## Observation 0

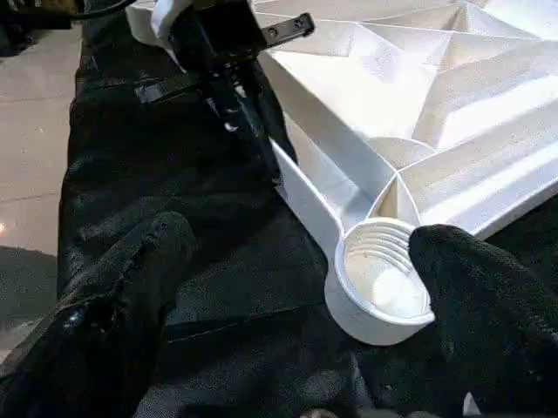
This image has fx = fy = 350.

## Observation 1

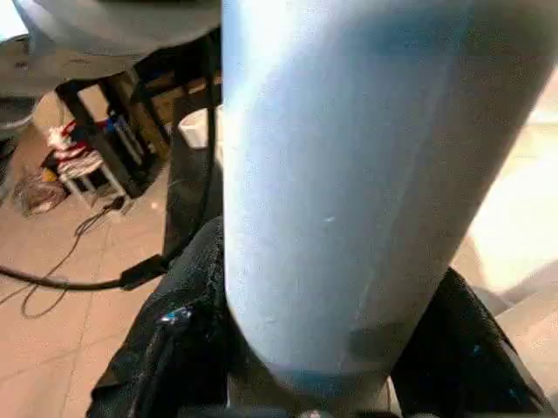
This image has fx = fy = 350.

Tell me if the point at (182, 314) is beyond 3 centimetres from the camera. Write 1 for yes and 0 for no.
1

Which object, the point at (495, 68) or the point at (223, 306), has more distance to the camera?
point at (223, 306)

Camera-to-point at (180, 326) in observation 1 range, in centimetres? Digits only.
6.1

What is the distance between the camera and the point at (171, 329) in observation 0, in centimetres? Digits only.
17.6

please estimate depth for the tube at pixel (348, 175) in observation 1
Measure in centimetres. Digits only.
4.8

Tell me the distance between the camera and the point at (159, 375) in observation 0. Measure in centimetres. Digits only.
16.0

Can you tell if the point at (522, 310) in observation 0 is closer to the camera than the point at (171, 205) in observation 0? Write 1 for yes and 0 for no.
1

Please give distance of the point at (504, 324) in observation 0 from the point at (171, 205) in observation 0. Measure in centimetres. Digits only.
20.7

